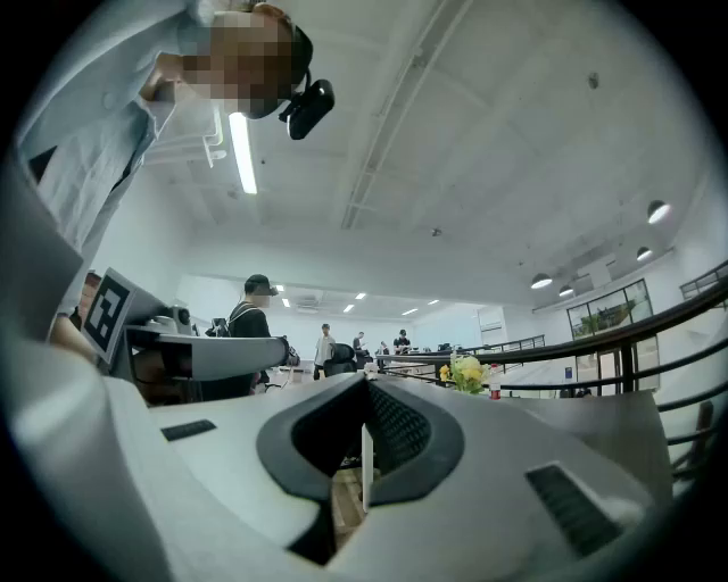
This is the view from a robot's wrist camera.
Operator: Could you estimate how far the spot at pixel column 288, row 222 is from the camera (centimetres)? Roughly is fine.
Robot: 297 cm
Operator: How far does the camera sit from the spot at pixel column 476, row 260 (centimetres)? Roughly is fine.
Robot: 404 cm
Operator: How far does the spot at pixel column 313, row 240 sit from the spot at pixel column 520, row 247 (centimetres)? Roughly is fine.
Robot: 503 cm
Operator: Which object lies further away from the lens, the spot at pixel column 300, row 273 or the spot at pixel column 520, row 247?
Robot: The spot at pixel column 520, row 247
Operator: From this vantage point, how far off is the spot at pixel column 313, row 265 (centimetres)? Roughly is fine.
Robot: 293 cm
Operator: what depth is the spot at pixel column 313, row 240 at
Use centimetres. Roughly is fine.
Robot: 303 cm
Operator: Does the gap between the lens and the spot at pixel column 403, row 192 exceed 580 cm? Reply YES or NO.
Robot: NO
